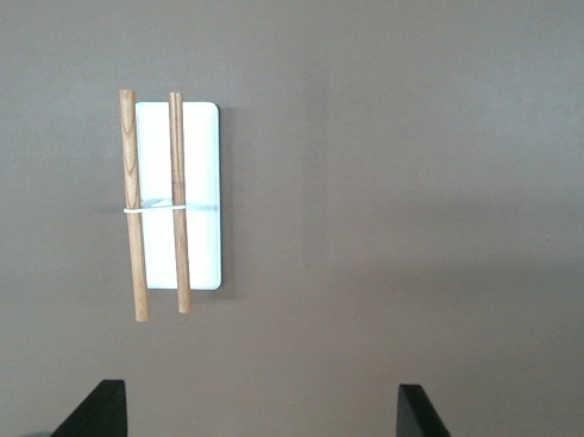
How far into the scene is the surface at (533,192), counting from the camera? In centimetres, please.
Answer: ~58.4cm
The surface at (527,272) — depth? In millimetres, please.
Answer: ~598mm
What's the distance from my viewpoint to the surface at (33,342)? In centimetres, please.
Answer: ~63.3cm
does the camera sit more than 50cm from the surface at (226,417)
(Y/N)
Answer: Y
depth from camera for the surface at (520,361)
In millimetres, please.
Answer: ~614mm
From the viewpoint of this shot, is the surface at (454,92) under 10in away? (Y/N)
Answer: N
